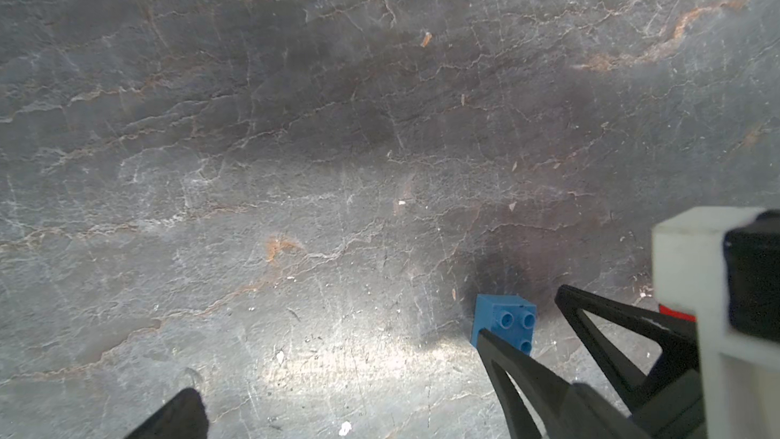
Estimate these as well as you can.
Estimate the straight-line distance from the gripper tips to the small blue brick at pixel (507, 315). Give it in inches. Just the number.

5.7

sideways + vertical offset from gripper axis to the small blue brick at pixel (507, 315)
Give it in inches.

right 3.1, then down 2.5

